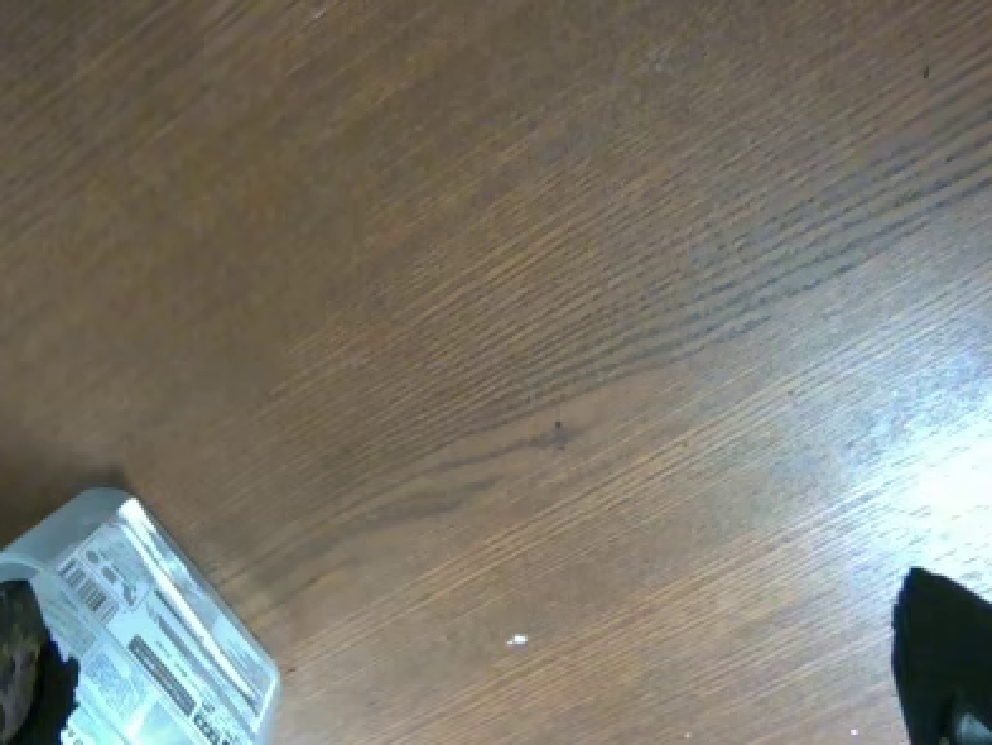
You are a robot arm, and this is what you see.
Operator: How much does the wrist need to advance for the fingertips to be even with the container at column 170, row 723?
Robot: 10.6 centimetres forward.
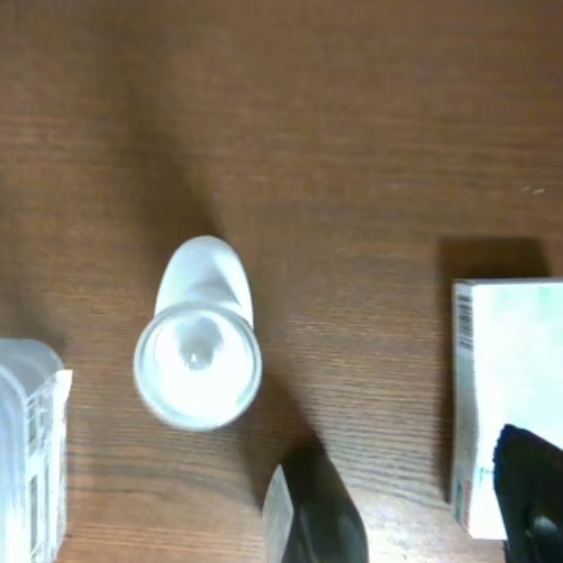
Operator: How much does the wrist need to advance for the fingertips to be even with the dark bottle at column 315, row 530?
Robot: 6.6 centimetres forward.
